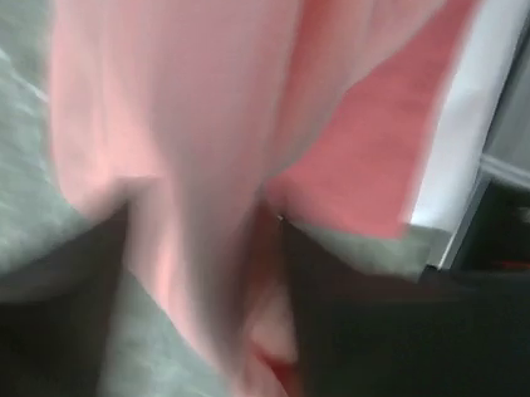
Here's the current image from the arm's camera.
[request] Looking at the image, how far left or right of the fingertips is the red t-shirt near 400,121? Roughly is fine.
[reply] 5 inches to the right
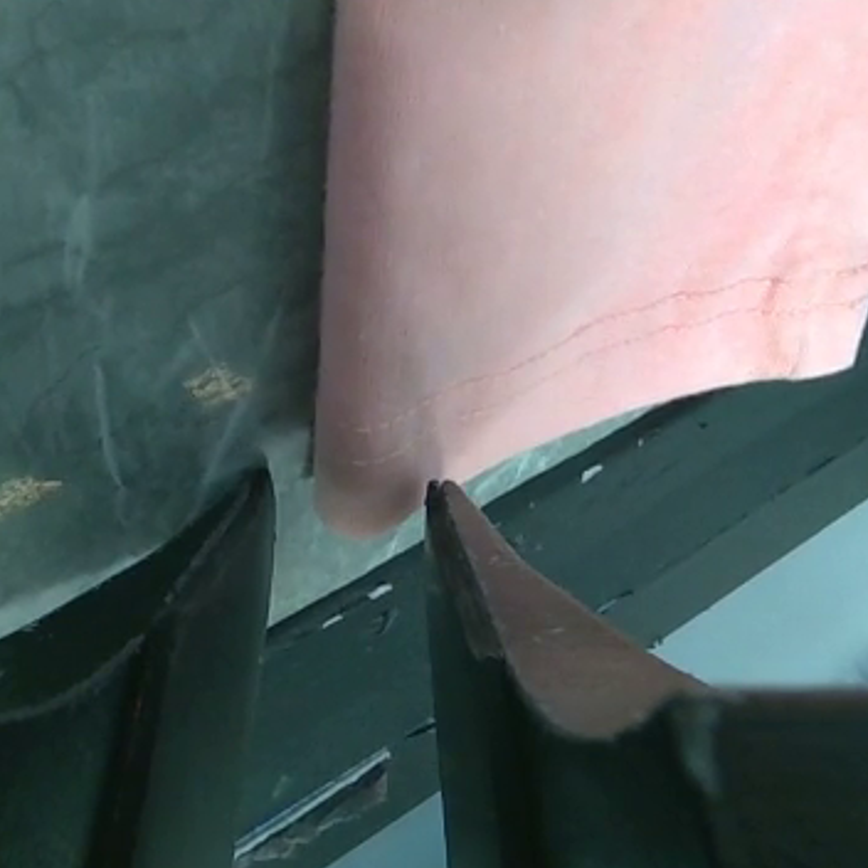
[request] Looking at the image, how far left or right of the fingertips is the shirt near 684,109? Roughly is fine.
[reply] 2 inches to the right
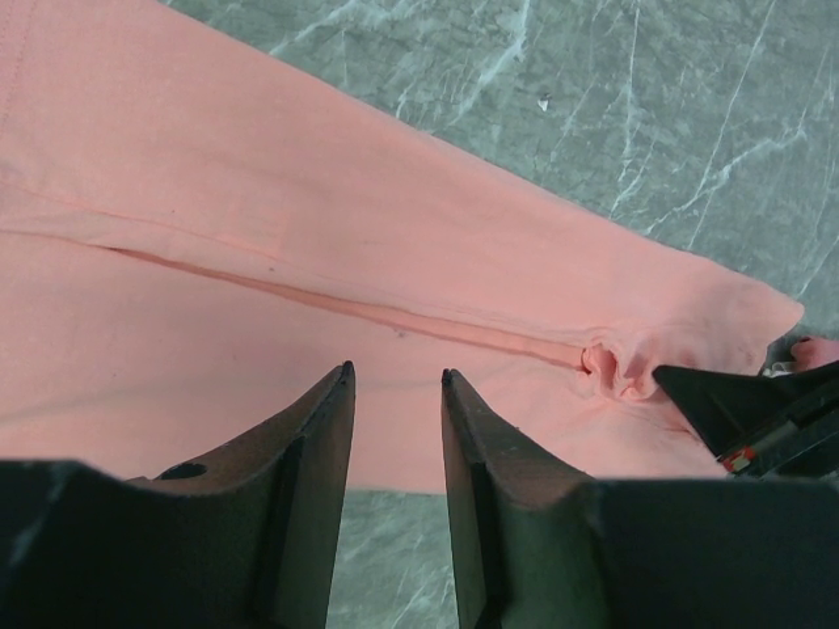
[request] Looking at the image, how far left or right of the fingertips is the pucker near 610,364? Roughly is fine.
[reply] 6 inches to the right
